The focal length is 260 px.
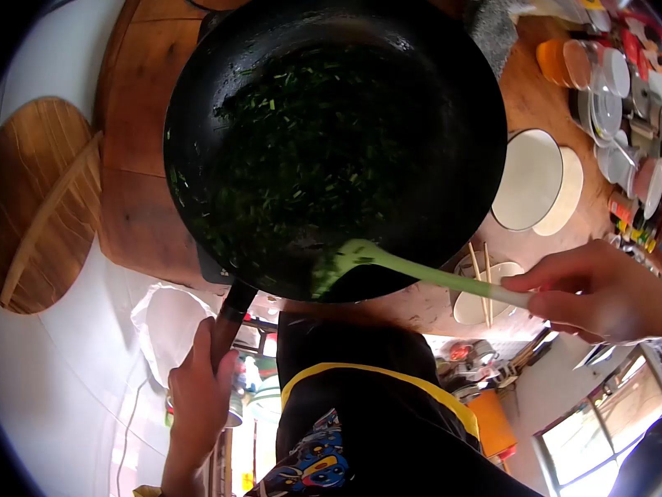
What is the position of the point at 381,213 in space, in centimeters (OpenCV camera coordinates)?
(6.2, -4.3, 31.0)

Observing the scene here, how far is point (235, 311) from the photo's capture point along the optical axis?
24.1 centimetres

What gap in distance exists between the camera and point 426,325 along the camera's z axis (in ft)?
1.721

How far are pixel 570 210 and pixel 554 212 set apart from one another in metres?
0.059

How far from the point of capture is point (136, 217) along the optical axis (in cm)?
34.2

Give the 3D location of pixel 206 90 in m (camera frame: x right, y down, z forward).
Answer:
(-0.123, -0.152, 0.190)

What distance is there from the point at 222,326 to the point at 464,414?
364 millimetres

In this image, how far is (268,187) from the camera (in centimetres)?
25.8

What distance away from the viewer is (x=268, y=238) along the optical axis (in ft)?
0.966

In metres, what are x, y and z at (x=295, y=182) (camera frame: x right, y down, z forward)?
(-0.039, -0.073, 0.272)

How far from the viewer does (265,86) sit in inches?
8.47

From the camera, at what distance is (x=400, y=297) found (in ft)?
1.516

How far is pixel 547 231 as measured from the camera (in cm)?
40.6

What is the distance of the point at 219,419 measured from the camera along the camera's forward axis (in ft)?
0.699
